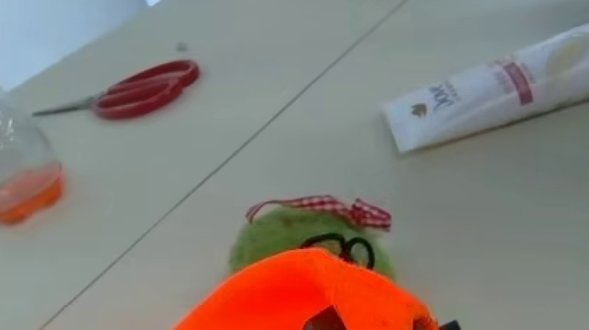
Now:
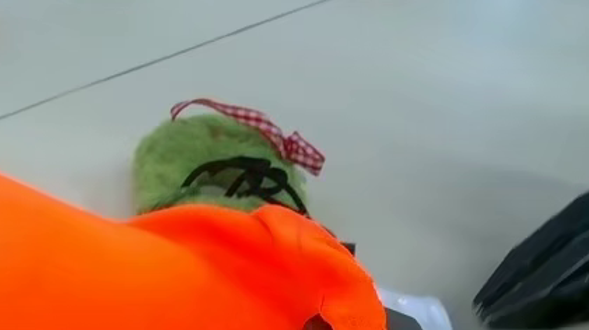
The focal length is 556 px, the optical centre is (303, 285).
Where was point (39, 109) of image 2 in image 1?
[140, 245]
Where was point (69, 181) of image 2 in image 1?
[183, 302]
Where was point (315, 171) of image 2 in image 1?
[386, 228]
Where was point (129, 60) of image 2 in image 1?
[198, 174]
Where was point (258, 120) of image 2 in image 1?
[322, 203]
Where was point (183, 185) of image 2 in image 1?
hidden
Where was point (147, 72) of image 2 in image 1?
[216, 179]
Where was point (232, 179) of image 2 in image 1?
hidden
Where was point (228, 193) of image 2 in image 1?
hidden
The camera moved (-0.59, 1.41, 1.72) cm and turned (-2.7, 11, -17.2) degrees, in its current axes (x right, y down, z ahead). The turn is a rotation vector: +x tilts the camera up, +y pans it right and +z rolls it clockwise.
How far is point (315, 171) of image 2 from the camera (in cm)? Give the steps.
Same point in image 1: (386, 228)
Lens distortion: small
With the camera's turn undone = (386, 228) rotated by (2.7, -11, 17.2) degrees = (297, 214)
Disparity in y = 214 - 171 = 43 px
Pixels from centre = 214 - 285 = -71 px
Depth = (focal length * move down - pixels from centre * move ahead) / disparity = (556 * 1.41 - (-71) * 1.72) / 43 = (783.96 - (-122.12)) / 43 = 906.08 / 43 = 21.1 cm
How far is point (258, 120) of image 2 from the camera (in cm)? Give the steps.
Same point in image 1: (322, 203)
Lens distortion: small
With the camera's turn undone = (322, 203) rotated by (2.7, -11, 17.2) degrees = (244, 169)
Disparity in y = 169 - 120 = 49 px
Pixels from centre = 169 - 285 = -116 px
Depth = (focal length * move down - pixels from centre * move ahead) / disparity = (556 * 1.41 - (-116) * 1.72) / 49 = (783.96 - (-199.52)) / 49 = 983.48 / 49 = 20.1 cm
